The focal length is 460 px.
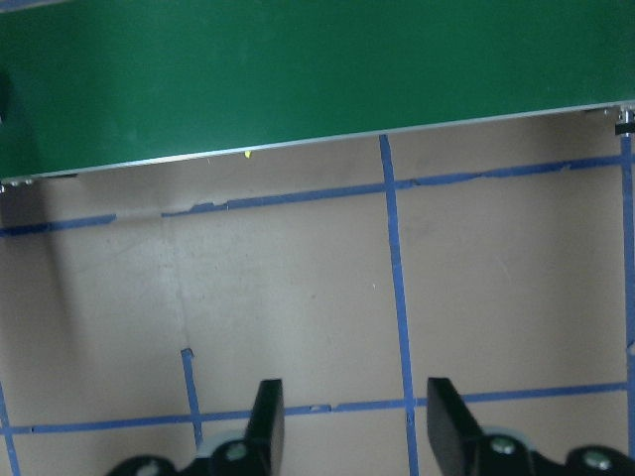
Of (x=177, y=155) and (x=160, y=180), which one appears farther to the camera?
(x=160, y=180)

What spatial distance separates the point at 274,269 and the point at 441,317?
0.623 ft

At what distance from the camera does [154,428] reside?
21.37 inches

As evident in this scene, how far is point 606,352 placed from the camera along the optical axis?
1.618 feet

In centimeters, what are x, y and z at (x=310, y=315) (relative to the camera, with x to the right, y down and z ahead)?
(-1.3, 8.8, 51.1)

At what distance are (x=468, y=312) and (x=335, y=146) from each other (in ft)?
0.754

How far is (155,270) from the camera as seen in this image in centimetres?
51.7

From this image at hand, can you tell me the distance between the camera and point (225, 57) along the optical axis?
40.9 cm

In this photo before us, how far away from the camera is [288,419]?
1.734 ft

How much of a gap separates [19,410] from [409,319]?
0.480 meters

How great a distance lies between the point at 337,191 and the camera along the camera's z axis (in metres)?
0.490

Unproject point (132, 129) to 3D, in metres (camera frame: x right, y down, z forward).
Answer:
(-0.174, -0.100, 0.423)

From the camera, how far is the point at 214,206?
0.502m

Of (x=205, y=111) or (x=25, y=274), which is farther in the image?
(x=25, y=274)

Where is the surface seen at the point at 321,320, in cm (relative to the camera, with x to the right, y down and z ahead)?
(0.1, 9.3, 51.1)

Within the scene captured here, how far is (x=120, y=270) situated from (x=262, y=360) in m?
0.191

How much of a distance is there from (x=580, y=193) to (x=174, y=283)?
0.447 m

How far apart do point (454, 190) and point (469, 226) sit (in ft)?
0.135

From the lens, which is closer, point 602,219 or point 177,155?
point 177,155

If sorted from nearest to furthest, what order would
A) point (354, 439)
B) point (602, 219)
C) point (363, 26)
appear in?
1. point (363, 26)
2. point (602, 219)
3. point (354, 439)

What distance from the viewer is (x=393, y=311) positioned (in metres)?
0.504

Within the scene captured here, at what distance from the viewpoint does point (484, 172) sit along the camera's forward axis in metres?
0.477

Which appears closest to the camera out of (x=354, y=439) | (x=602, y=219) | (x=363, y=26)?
(x=363, y=26)
